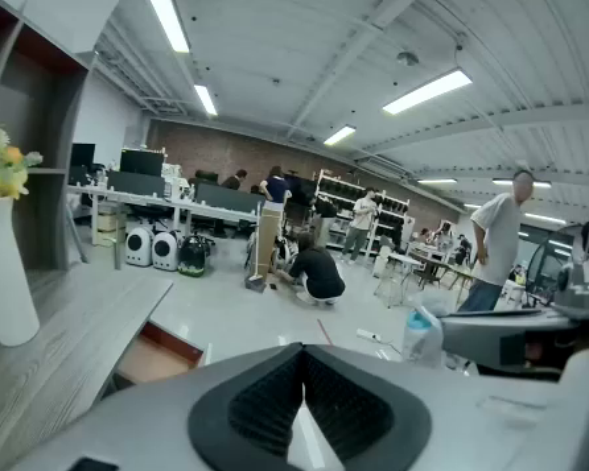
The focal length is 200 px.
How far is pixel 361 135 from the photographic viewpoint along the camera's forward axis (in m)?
4.205

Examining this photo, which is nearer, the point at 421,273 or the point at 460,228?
the point at 421,273

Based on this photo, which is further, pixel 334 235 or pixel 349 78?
pixel 334 235

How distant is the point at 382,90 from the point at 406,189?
11.810 feet

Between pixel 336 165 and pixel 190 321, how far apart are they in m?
5.030

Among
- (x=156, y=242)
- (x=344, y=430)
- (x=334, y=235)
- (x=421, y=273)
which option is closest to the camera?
(x=344, y=430)

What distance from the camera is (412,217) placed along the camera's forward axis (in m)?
5.437

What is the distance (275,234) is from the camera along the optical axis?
2.293 meters

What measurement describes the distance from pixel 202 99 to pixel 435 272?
575.5 cm

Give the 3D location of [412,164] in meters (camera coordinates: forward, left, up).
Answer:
(4.844, -3.180, 1.963)

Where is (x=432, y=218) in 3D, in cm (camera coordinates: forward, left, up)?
(548.0, -424.9, 57.2)

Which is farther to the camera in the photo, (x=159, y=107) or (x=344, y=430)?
(x=159, y=107)

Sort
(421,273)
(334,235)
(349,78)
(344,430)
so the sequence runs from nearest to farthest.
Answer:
(344,430), (349,78), (421,273), (334,235)

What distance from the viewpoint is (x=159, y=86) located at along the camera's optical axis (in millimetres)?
3085

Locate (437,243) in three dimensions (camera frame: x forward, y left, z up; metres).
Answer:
(4.133, -3.370, -0.153)

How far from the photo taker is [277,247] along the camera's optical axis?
109.59 inches

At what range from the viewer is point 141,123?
4.180 metres

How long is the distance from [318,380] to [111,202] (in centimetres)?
336.7

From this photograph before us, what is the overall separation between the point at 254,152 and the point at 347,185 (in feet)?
8.375

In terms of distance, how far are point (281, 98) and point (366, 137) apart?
6.879 ft

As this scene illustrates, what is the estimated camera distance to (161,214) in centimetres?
282.6

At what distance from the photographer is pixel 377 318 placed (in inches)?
81.62

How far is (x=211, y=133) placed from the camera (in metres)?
4.724
